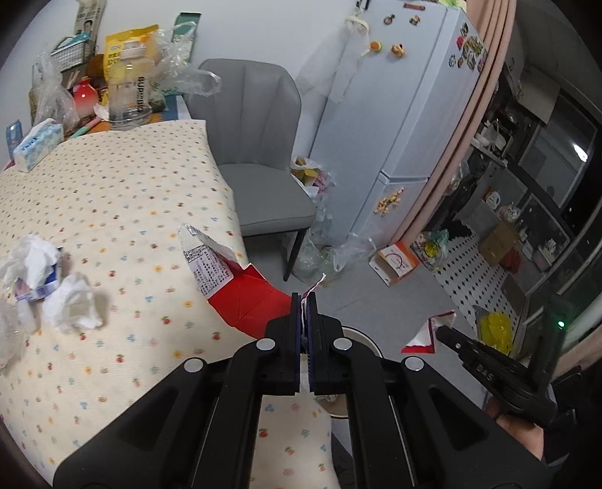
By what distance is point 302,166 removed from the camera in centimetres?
118.3

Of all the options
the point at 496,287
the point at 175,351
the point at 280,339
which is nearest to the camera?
the point at 280,339

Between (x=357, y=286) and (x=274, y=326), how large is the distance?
3.950 feet

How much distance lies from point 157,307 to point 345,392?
17.7 cm

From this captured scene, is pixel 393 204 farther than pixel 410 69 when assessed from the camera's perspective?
Yes

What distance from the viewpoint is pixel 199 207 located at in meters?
0.27

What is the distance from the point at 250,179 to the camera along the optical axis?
0.89m

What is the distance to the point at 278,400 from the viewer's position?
14.9 cm

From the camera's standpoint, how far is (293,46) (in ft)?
2.59

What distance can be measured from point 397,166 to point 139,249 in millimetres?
948

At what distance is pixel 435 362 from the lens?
97.5 cm

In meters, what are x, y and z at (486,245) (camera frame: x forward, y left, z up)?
(1.917, -2.017, -0.049)

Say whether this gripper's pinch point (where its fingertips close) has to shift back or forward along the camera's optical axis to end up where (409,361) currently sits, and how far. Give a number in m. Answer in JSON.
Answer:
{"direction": "back", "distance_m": 0.064}

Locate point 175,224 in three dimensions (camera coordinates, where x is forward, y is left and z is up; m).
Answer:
(0.243, 0.146, 0.020)

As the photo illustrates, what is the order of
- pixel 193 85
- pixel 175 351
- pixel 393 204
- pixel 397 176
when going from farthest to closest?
pixel 393 204
pixel 397 176
pixel 193 85
pixel 175 351

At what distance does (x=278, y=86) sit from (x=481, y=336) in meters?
1.95

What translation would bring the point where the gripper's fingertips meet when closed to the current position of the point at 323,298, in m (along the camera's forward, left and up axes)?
(0.991, -0.113, -0.250)

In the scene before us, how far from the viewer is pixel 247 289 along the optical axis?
13.9 centimetres

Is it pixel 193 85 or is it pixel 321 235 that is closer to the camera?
pixel 193 85

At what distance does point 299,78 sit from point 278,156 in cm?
43.4

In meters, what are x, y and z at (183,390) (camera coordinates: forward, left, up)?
(0.053, 0.035, -0.045)

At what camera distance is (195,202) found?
27.8 cm

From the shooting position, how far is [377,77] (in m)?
0.78

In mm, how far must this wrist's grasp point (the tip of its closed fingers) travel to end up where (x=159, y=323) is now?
130

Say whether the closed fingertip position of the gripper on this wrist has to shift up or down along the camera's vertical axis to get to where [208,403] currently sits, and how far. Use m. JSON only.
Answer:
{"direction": "down", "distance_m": 0.020}

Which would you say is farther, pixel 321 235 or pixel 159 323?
pixel 321 235

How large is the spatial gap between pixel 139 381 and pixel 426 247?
1.73m
